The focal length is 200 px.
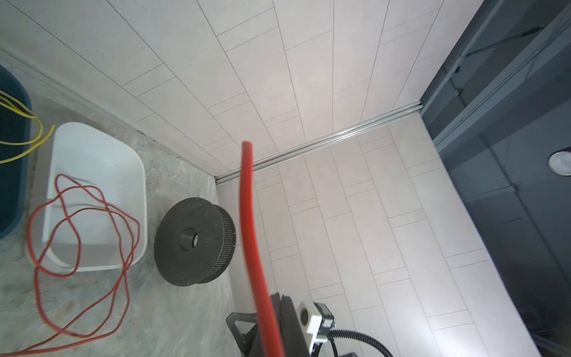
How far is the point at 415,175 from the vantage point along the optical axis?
812mm

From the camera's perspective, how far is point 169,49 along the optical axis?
42.3 centimetres

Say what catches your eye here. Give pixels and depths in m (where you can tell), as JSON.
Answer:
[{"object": "red-orange wire", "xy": [248, 216]}, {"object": "black spool", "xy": [192, 240], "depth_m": 0.513}]

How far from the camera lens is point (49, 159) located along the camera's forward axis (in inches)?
12.00

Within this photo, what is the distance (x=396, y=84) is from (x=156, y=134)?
828mm

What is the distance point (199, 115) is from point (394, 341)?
982 millimetres

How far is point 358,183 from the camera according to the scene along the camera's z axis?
0.857 metres

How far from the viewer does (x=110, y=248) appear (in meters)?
0.407

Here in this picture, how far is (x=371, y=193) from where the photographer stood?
2.740 ft

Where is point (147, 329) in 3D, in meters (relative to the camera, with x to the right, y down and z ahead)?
(-0.280, 0.285, 0.436)

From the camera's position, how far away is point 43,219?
0.915 feet

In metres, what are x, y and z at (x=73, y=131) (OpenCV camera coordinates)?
(-0.364, -0.099, 0.360)

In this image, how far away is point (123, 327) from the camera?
39.1cm

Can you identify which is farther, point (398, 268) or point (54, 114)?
point (398, 268)

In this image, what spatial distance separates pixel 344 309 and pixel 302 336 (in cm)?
84.4

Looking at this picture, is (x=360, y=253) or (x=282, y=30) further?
(x=360, y=253)

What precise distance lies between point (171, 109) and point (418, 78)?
0.821 metres

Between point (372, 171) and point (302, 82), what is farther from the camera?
point (372, 171)
